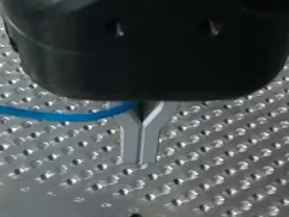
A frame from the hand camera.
Going straight from point [98, 209] to the perforated table @ [260, 160] covers 0.145 m.
Measured from the camera, the perforated table @ [260, 160] is 0.362 m away.
Measured from the camera, the closer of point [288, 123] and point [95, 185] is point [95, 185].
Looking through the camera, point [264, 172] is about 0.353 m away.
Checking point [286, 141] against point [76, 169], the one with less depth is point [76, 169].
The camera depth at point [98, 209] is 0.300 m.
Looking through the camera, point [209, 186] is about 0.333 m away.
Point [286, 141] and point [209, 186] sit about 0.099 m from each other.
